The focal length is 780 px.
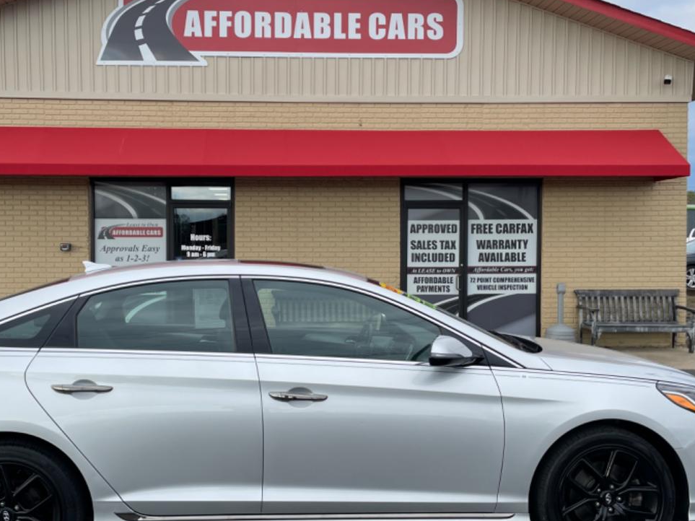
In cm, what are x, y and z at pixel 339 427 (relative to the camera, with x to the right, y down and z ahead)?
(-4, 81, 373)

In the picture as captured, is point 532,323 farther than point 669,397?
Yes

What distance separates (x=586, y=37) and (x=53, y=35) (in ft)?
24.6

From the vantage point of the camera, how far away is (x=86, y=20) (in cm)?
1064

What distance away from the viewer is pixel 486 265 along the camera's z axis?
37.5 feet

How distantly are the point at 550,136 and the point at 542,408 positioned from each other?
787 centimetres

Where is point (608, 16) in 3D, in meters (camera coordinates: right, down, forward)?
(3.49, -3.28, 10.79)

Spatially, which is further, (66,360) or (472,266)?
(472,266)

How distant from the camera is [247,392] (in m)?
3.70

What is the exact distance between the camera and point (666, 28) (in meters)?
10.8

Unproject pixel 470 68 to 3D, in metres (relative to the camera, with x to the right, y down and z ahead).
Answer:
(1.74, -2.72, 11.26)

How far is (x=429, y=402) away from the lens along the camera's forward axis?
12.5 feet

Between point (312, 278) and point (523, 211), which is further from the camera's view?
point (523, 211)

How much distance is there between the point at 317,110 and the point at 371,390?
25.3 feet

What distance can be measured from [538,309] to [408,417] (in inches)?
320

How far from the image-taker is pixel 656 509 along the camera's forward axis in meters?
4.02

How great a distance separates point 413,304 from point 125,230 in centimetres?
755

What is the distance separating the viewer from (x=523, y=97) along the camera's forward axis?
37.0ft

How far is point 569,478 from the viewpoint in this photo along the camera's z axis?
395 centimetres

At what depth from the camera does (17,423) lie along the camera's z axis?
3520mm

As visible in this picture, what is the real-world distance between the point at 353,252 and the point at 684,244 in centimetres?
480
